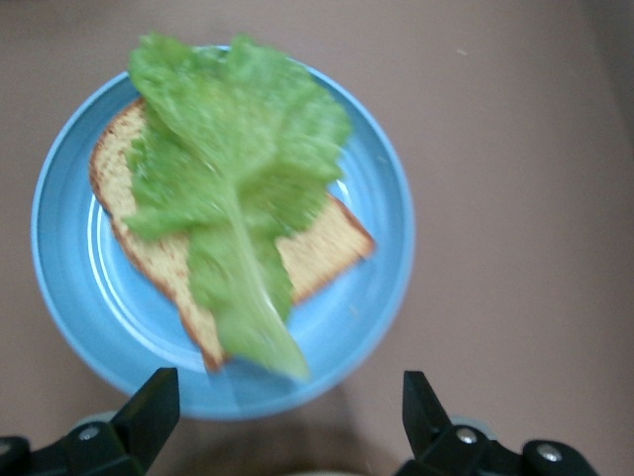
* **the plate seen at [70, 297] horizontal side vs hand:** left
* **tool tip to the plate seen at [70, 297] along axis:** 3 centimetres
* **the plate seen at [70, 297] vertical offset from gripper line, end-effector frame:** up by 3 centimetres
